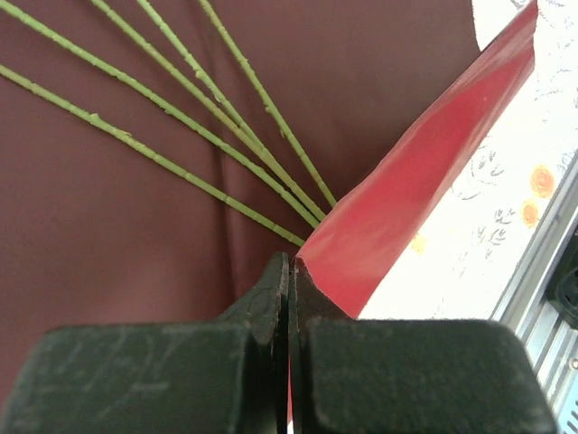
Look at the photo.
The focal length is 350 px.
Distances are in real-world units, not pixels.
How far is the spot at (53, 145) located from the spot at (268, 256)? 14.9 centimetres
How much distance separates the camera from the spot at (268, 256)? 24.8 centimetres
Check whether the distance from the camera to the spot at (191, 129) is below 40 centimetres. yes
